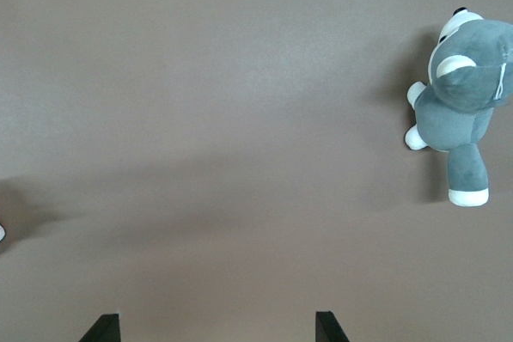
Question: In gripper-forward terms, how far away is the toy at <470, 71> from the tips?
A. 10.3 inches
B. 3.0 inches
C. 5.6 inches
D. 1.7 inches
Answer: A. 10.3 inches

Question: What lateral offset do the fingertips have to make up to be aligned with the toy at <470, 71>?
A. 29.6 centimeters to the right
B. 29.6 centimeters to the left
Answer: A. 29.6 centimeters to the right

